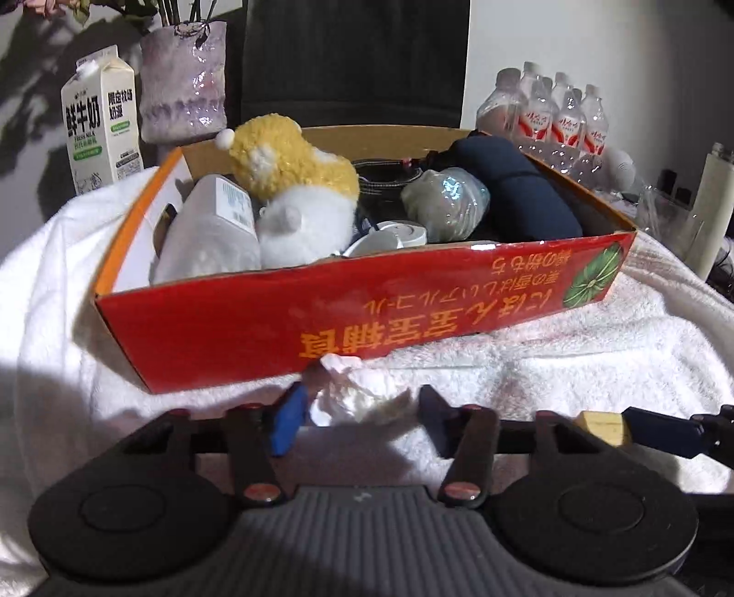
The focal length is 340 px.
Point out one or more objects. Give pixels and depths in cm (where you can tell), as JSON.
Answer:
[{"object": "yellow-white plush toy", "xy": [294, 184], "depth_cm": 19.7}, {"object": "clear bottle", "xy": [211, 230]}, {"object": "dark blue pouch", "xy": [519, 188], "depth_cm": 22.7}, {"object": "milk carton", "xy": [101, 124], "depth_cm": 24.8}, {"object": "red cardboard box", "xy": [220, 331], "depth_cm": 13.0}, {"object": "crumpled white tissue", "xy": [356, 395], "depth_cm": 14.3}]

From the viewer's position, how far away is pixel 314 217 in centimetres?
17.8

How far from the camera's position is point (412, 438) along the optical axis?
0.481 ft

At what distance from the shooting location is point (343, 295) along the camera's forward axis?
0.453 feet

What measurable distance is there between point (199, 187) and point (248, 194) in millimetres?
34

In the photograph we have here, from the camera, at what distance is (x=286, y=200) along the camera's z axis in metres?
0.181

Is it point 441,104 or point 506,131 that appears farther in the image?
point 506,131

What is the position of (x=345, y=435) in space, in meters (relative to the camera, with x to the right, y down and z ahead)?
(-0.008, 0.057, 0.146)

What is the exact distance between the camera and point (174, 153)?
24.1cm

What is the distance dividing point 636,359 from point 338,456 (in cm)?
20.5

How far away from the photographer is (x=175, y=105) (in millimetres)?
292

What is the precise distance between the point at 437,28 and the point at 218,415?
40.8cm

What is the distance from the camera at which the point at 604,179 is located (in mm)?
451

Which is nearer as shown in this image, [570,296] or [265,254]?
[265,254]

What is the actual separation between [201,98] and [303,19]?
145 millimetres

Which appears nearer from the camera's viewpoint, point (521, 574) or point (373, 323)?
point (521, 574)

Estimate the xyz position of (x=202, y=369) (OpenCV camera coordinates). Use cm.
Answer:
(-7.4, 2.9, 14.3)

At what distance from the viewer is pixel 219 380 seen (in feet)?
0.502
